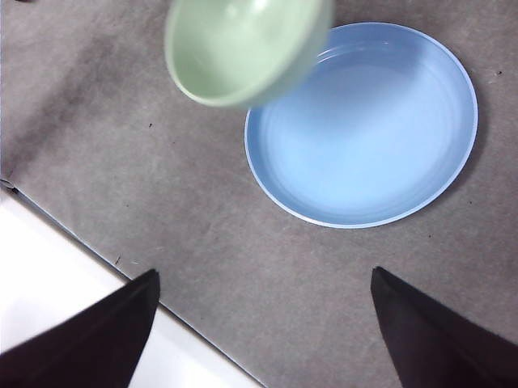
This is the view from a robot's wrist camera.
- How far am I from the plate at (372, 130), measured at the fingertips? Reply in plain English.
- Looks like 24.9 centimeters.
- The blurred bowl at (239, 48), left or right of the fingertips, and how much? Reply in plain English.
- Probably 2.5 centimeters to the left.
- What vertical jog, in the gripper's frame, puts the fingertips in line with the blurred bowl? Reply in plain English.
- 7.4 centimeters up.
